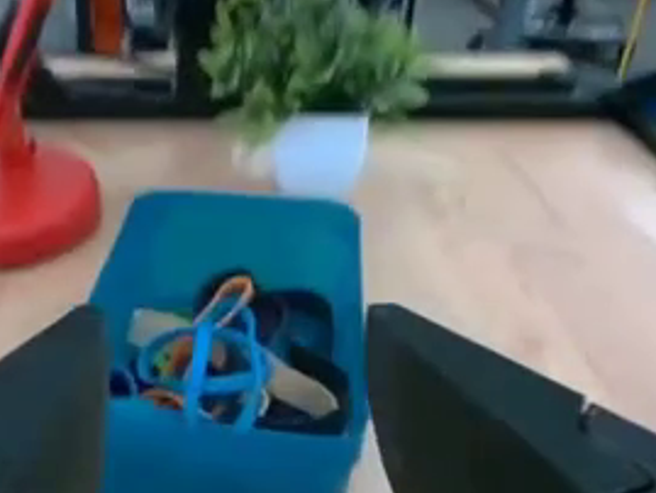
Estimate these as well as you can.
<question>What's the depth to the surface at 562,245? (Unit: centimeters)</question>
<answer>Around 56.9cm</answer>
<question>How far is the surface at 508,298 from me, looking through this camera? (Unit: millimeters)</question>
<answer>Around 509mm</answer>
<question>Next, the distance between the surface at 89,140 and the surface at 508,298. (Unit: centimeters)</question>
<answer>Around 37.0cm</answer>
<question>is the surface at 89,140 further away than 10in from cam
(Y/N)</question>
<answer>Y</answer>
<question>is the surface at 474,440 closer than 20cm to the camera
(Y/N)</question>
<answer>Y</answer>
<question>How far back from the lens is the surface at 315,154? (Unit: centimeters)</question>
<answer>Around 57.2cm</answer>
